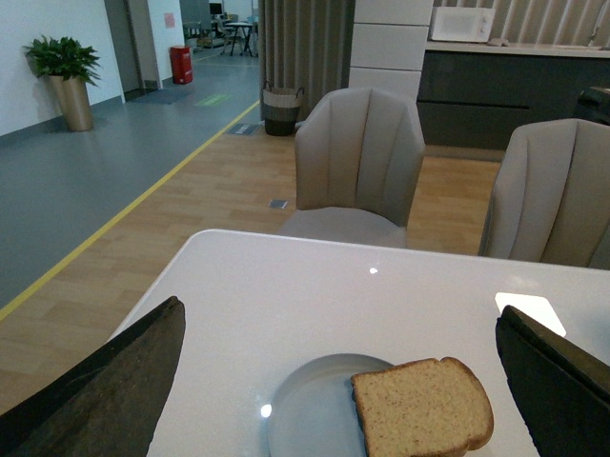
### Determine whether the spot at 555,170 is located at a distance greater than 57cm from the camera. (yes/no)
yes

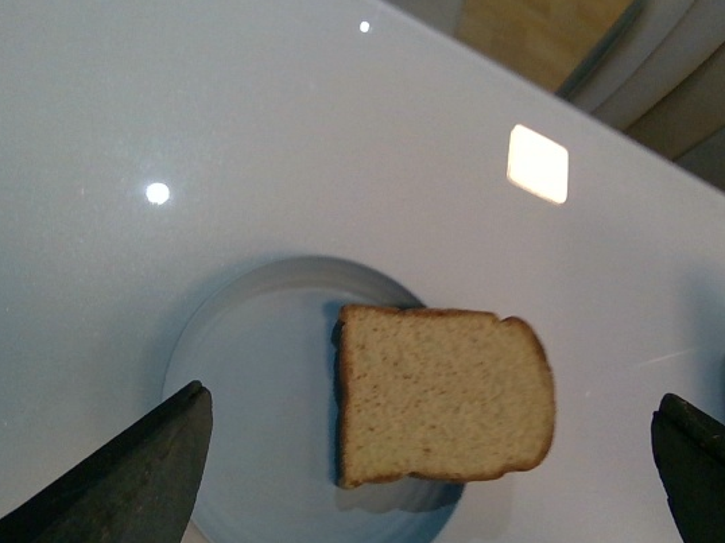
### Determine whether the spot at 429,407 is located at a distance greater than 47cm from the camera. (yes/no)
no

